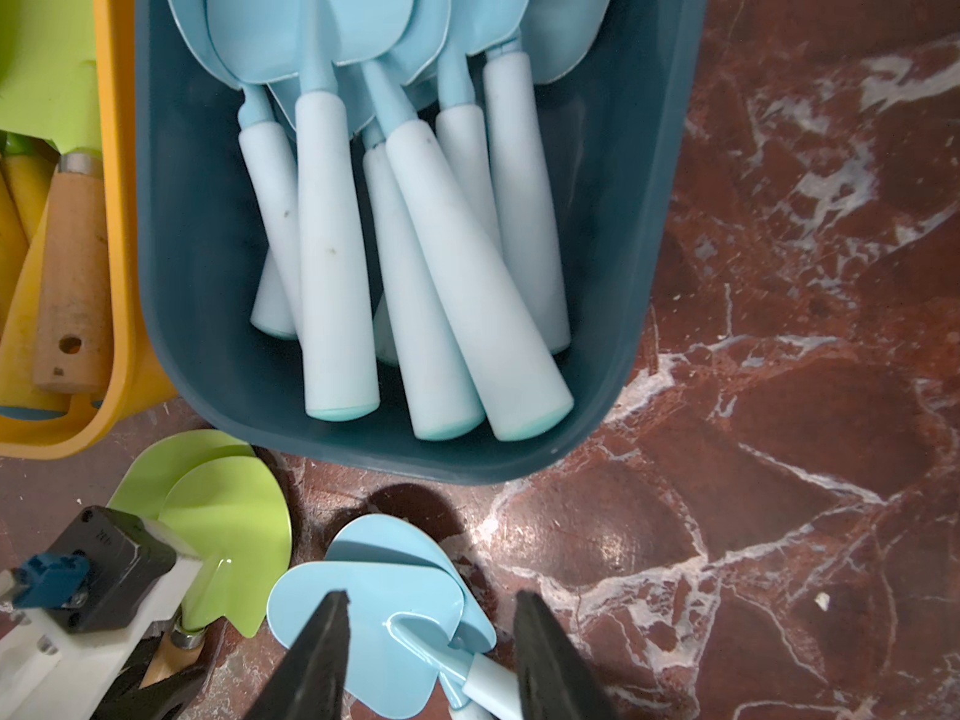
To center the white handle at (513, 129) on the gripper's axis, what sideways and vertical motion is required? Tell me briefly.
Move 28 mm right and 94 mm up.
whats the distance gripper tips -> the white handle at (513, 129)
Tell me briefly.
144 mm away.
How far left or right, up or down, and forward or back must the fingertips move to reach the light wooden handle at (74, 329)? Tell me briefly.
Estimate: 137 mm left, 30 mm up and 85 mm forward.
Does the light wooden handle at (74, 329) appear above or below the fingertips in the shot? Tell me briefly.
In the shot, the light wooden handle at (74, 329) is above the fingertips.
